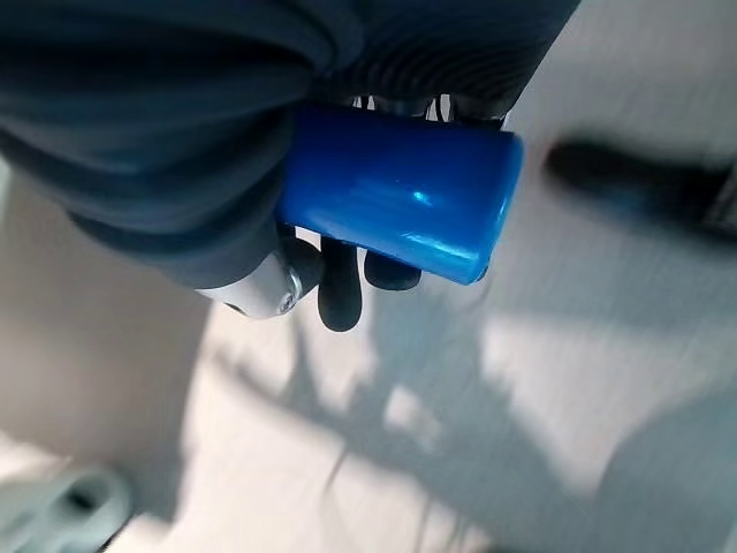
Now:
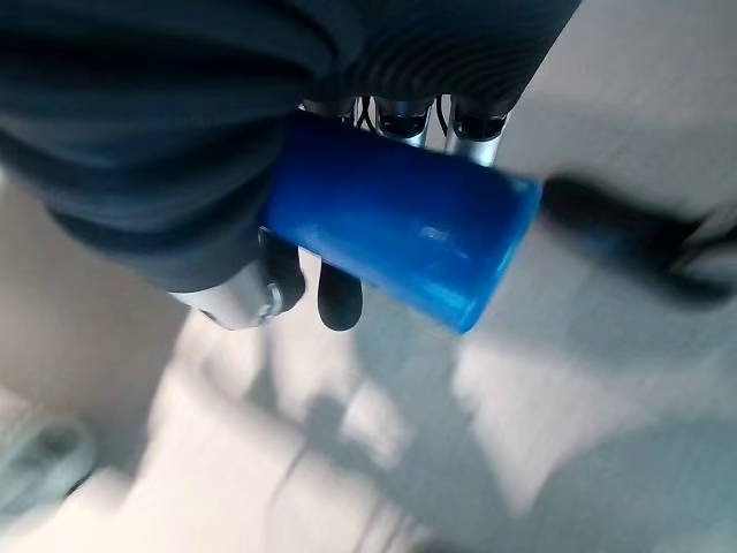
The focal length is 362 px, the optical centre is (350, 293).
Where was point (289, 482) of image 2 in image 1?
[333, 491]
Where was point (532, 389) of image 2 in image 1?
[572, 367]
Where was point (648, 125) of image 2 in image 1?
[657, 74]
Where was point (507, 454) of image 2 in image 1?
[554, 436]
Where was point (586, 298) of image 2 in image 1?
[616, 264]
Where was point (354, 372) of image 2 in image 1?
[383, 372]
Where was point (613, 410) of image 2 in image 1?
[660, 377]
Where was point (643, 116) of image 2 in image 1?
[650, 66]
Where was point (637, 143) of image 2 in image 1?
[648, 95]
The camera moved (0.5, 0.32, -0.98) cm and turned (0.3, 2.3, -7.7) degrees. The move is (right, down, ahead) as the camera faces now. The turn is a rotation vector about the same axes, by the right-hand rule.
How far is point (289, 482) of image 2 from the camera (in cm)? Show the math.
Match in image 1: (333, 491)
Lens distortion: small
Without the rotation = (333, 491) rotated by (-0.3, -2.3, 7.7) degrees = (292, 489)
Disparity in y = 489 - 482 = 7 px, too small to triangulate
Depth by eye ~ 47.3 cm
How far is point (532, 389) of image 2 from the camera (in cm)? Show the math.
Match in image 1: (572, 367)
Lens distortion: small
Without the rotation = (572, 367) rotated by (-0.3, -2.3, 7.7) degrees = (541, 395)
Disparity in x = 541 - 532 = 9 px, too small to triangulate
Depth by eye ~ 44.1 cm
